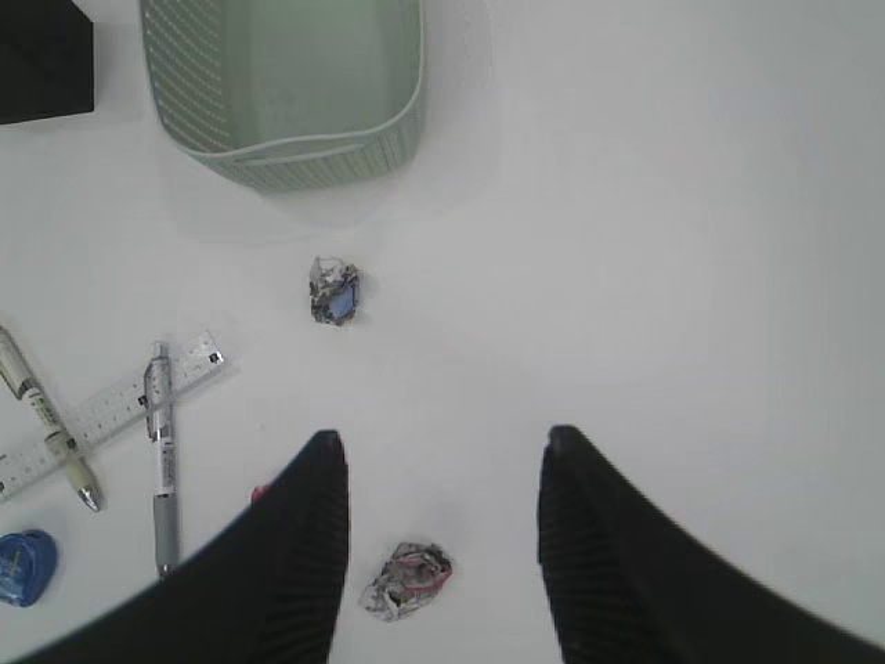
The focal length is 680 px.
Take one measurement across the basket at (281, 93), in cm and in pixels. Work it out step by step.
Real size: about 15.0 cm
Edges: (154, 94), (423, 94)
Size in the image = 423 - 154 = 269 px
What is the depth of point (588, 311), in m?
0.422
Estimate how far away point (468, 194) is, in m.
0.444
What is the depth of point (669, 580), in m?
0.073
